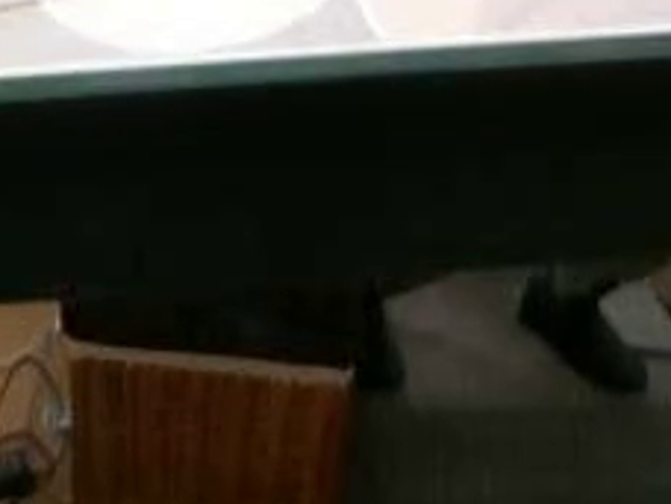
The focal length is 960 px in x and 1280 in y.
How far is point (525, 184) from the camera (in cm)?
20.8
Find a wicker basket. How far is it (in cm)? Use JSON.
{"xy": [192, 449], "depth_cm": 105.4}
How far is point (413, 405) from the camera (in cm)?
128.4
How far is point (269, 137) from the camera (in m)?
0.201
